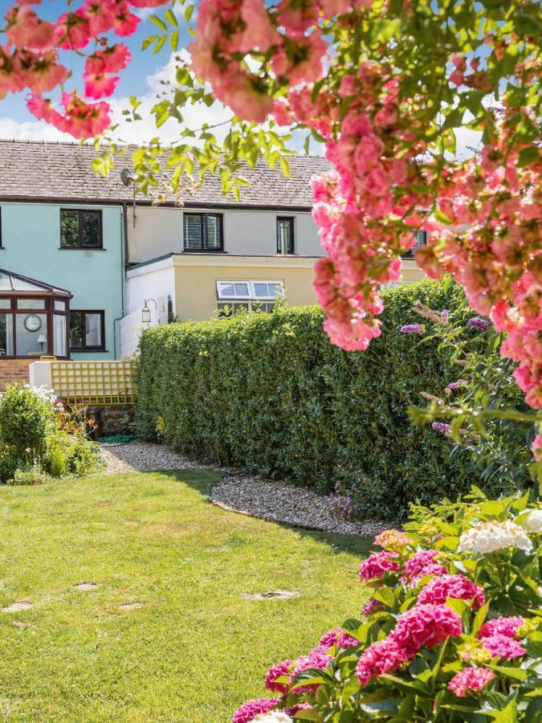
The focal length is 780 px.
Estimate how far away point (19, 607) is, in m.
5.598
